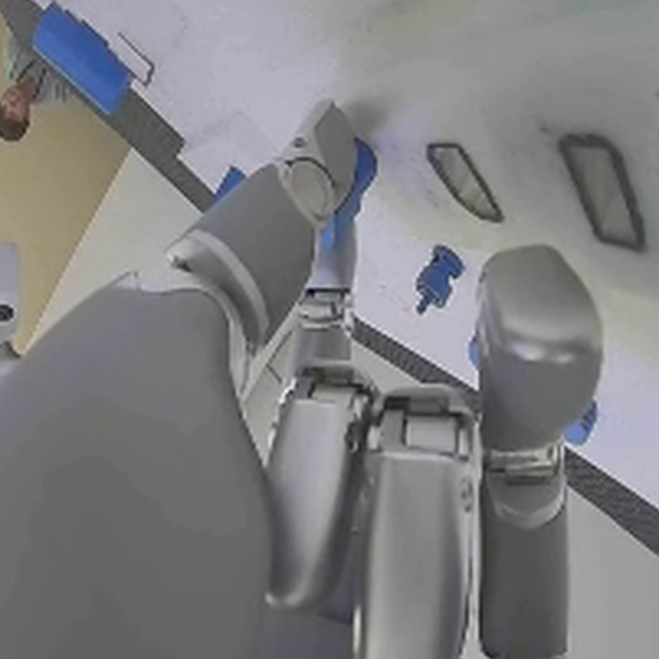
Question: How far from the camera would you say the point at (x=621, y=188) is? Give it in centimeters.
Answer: It's about 7.0 cm away.

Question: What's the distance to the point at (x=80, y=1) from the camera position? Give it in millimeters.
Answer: About 134 mm from the camera.

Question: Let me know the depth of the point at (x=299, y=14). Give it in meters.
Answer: The camera is 0.095 m from the point at (x=299, y=14).

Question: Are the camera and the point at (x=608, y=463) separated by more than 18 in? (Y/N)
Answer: N

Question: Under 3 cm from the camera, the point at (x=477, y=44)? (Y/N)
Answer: N

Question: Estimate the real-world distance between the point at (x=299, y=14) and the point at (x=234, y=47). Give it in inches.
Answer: My estimate is 2.3 in.

